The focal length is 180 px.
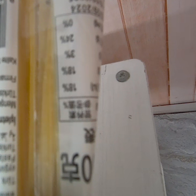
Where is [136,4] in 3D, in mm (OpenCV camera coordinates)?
(59, -143, 328)

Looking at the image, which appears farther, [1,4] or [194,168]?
[194,168]

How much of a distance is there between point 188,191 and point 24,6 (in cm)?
48.5

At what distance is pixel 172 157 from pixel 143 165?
36.4cm

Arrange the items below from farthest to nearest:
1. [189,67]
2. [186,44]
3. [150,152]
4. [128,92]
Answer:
[189,67] > [186,44] > [128,92] > [150,152]

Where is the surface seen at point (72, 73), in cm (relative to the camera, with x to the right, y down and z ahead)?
(-0.9, -0.8, 6.0)

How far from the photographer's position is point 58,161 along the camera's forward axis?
0.061m

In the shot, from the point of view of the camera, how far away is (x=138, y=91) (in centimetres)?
18.6

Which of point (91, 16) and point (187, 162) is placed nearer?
point (91, 16)

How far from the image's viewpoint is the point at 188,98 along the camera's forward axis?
1.730 ft

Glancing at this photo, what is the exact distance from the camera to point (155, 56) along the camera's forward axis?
0.419 m

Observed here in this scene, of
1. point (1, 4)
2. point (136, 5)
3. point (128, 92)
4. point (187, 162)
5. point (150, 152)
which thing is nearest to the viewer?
point (1, 4)

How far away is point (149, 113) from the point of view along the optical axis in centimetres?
17.5

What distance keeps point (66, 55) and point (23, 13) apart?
22 mm

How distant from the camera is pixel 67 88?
6.0cm

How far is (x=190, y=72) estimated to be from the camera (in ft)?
1.487

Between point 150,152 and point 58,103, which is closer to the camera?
point 58,103

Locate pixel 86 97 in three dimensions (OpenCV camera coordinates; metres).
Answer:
(-0.004, 0.000, 0.062)

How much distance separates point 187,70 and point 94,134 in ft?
1.410

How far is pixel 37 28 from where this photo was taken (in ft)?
0.204

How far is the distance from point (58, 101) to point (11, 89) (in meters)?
0.017

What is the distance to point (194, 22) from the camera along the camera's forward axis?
1.175 feet

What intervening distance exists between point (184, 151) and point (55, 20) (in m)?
0.490
